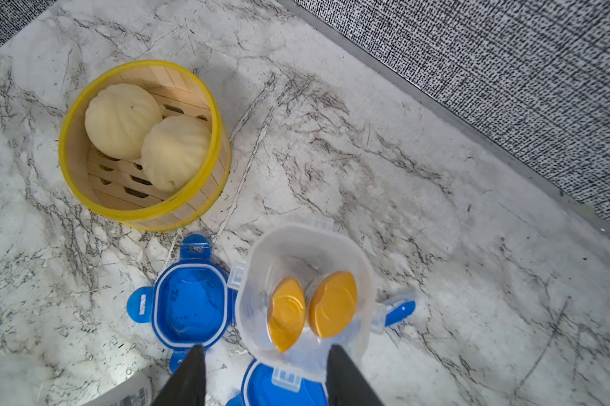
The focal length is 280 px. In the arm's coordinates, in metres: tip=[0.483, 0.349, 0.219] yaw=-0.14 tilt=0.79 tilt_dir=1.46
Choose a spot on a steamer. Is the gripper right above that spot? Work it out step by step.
Steamer: at (154, 215)
Spot straight below the gripper: (273, 339)
Error right in the picture ≈ -0.111 m
Error up in the picture ≈ 0.091 m
Picture right, in the arm's axes = (cos(yaw), sin(yaw)) = (cos(-0.14), sin(-0.14)) = (0.990, -0.140)
Picture up, in the arm's axes = (-sin(yaw), cos(yaw)) = (0.140, 0.990)
Move = error right × picture right + error up × picture up = -0.111 × (0.990, -0.140) + 0.091 × (0.140, 0.990) = (-0.097, 0.106) m
New position = tip + move = (0.483, 0.349) + (-0.097, 0.106) = (0.386, 0.455) m
Distance to move = √((-0.097)² + 0.106²) = 0.144 m
Lined up (within 0.02 m)? 0.144 ≥ 0.02, so no
